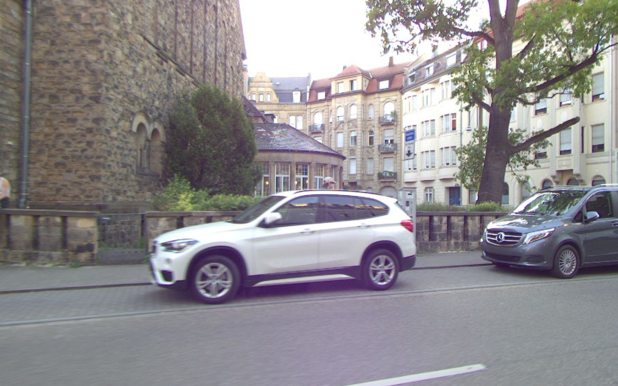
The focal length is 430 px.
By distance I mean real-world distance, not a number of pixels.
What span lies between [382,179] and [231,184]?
4275cm

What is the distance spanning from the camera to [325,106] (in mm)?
63278

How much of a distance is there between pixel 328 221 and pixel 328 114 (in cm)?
5761

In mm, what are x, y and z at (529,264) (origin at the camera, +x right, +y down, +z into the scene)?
(4404, 1378, 8349)

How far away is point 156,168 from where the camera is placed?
16.2 metres

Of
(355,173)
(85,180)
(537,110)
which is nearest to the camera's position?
(85,180)

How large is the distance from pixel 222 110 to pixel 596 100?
28127 millimetres

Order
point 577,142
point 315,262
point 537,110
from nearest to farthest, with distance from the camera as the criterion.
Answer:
point 315,262 < point 577,142 < point 537,110

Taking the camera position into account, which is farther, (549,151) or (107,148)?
(549,151)

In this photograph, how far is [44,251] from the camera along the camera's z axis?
908 centimetres

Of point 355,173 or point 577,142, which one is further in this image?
point 355,173

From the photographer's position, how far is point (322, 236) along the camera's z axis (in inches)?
262

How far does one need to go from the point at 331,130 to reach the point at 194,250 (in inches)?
2206

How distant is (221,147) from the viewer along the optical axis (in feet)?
53.7

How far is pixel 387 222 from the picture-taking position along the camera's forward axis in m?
7.19

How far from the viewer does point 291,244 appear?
647 cm

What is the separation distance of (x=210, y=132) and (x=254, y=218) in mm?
10911

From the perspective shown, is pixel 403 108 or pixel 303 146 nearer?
pixel 303 146

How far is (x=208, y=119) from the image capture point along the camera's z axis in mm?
16132

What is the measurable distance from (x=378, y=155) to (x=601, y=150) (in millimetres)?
30273

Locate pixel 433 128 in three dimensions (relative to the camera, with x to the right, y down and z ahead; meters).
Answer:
(14.42, -7.22, 49.02)

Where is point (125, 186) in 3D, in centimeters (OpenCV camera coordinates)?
(-581, -21, 1403)

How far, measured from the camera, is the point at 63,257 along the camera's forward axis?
897cm
